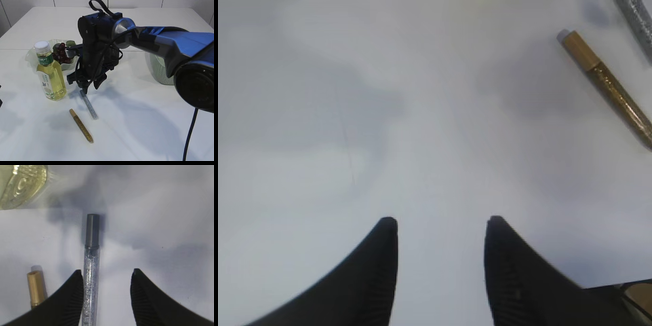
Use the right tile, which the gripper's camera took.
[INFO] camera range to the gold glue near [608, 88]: 25.9 centimeters
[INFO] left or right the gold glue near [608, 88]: right
